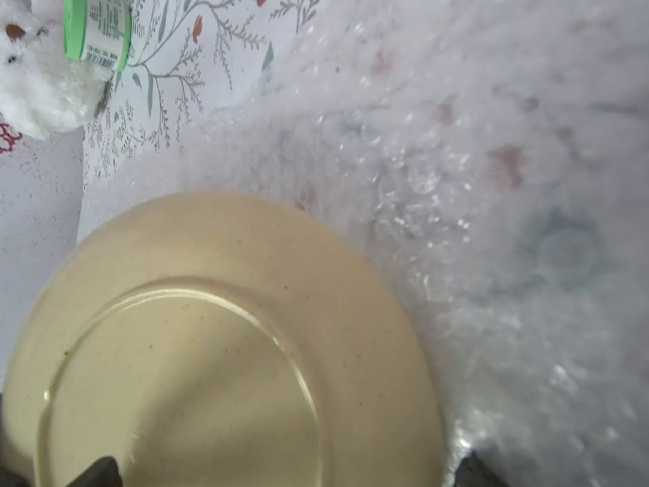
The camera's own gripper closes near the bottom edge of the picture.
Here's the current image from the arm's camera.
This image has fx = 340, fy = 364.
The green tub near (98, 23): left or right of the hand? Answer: Left
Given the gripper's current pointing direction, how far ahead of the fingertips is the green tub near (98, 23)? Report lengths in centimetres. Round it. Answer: 34 cm
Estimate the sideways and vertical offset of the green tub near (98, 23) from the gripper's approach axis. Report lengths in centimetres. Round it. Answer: Left: 19 cm, up: 15 cm
